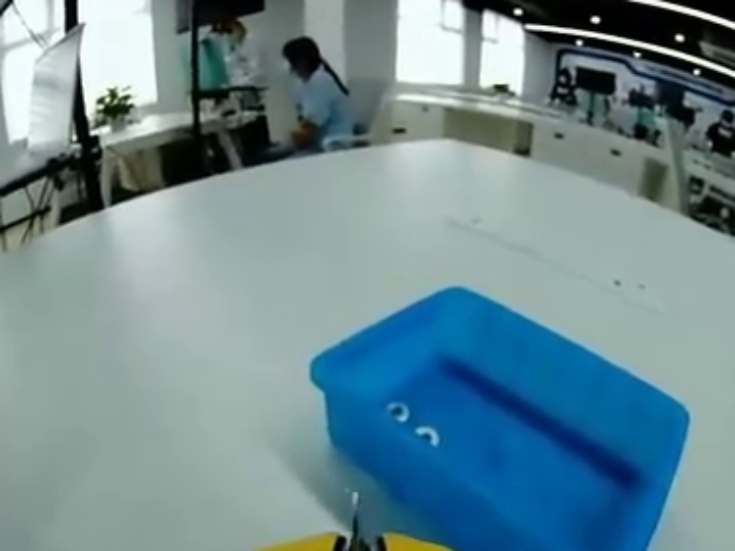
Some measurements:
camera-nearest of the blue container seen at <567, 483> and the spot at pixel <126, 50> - The blue container seen at <567, 483>
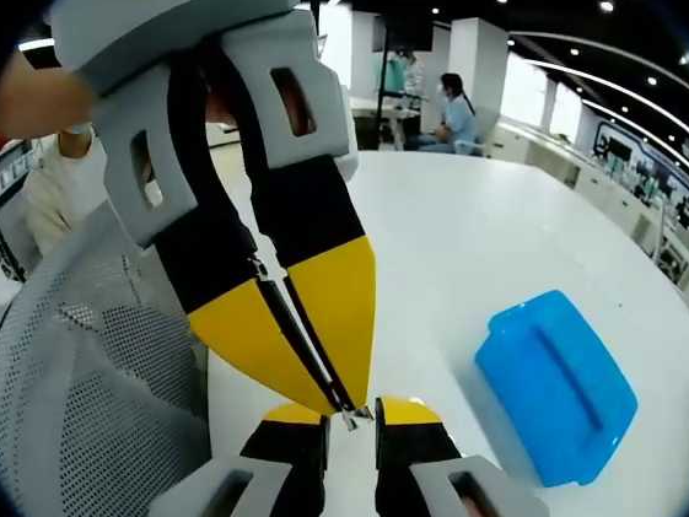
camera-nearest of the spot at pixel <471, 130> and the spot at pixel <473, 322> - The spot at pixel <473, 322>
